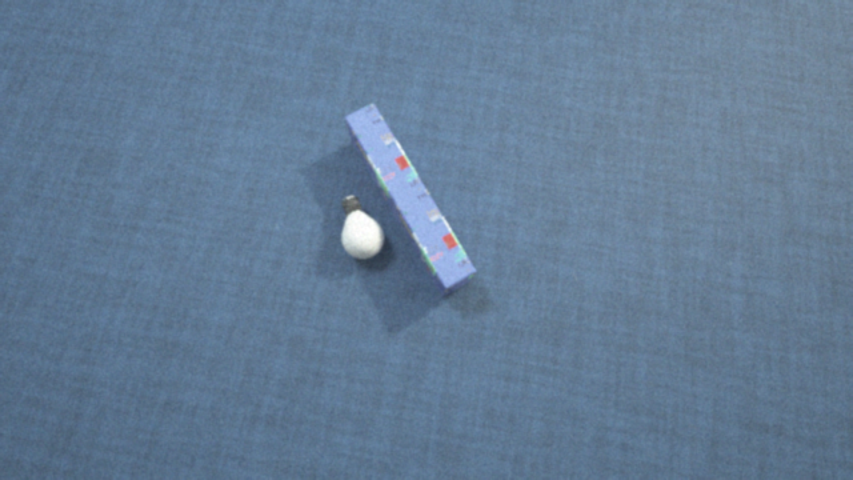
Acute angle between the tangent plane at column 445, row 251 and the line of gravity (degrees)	90
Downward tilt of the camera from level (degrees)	75
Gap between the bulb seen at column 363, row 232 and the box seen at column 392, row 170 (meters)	0.013
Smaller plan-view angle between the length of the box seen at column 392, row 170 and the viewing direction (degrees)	34
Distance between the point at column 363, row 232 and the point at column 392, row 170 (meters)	0.043
